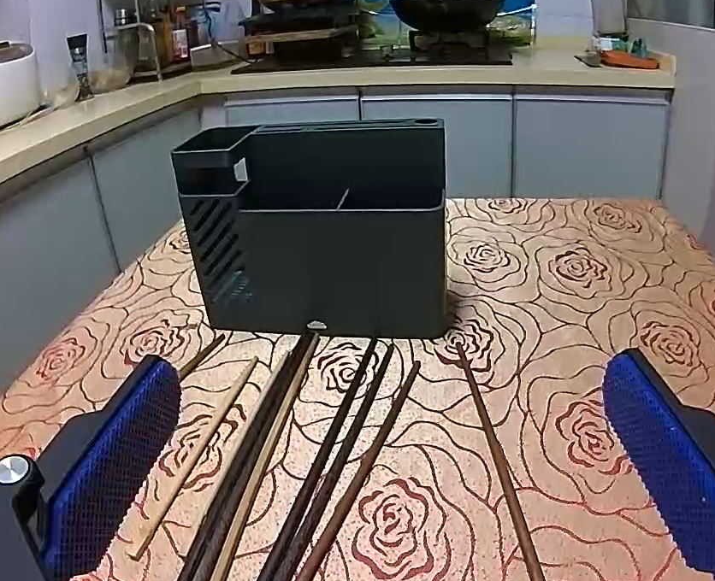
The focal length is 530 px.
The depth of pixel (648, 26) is 110.7 cm.
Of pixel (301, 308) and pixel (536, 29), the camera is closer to pixel (301, 308).
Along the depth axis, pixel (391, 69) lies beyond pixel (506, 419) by 80.2 cm.
